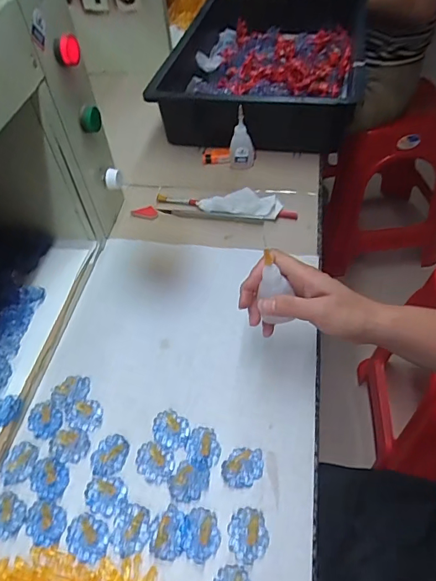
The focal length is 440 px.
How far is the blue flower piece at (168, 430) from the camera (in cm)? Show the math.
Edges: (171, 410), (171, 450)
True span ≈ 3.7 cm
Apparent span = 450 - 410 = 40 px
Depth = focal length × true span / apparent span = 440 × 3.7 / 40 = 40.7 cm
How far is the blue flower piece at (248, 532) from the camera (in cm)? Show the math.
Edges: (248, 507), (248, 565)
True span ≈ 4.6 cm
Apparent span = 565 - 507 = 58 px
Depth = focal length × true span / apparent span = 440 × 4.6 / 58 = 34.9 cm
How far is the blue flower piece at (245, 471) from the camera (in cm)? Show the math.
Edges: (221, 468), (263, 468)
True span ≈ 3.6 cm
Apparent span = 263 - 221 = 42 px
Depth = focal length × true span / apparent span = 440 × 3.6 / 42 = 37.7 cm
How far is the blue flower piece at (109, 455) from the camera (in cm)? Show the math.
Edges: (109, 435), (109, 476)
True span ≈ 3.7 cm
Apparent span = 476 - 435 = 41 px
Depth = focal length × true span / apparent span = 440 × 3.7 / 41 = 39.7 cm
